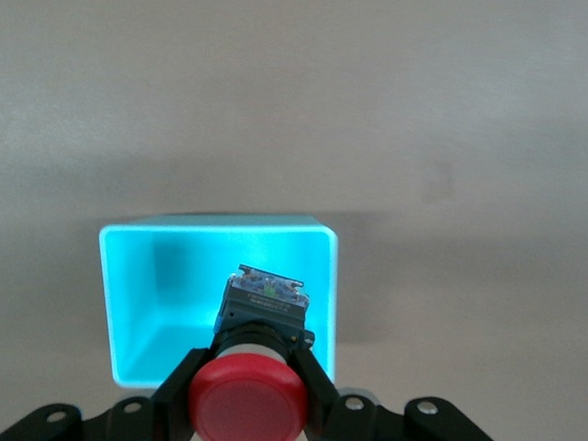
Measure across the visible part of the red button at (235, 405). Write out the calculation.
True size ≈ 3.5 cm
Edge pixels: (188, 405), (306, 405)
Size in the image = 306 − 188 = 118 px
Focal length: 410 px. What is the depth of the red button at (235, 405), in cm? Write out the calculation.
Depth = focal length × true size ÷ size in the image = 410 × 3.5 ÷ 118 = 12.2 cm
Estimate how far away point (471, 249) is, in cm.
31.5
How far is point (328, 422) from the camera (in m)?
0.100
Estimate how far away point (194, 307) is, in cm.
32.7
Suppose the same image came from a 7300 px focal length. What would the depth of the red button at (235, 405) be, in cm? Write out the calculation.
Depth = focal length × true size ÷ size in the image = 7300 × 3.5 ÷ 118 = 216.5 cm
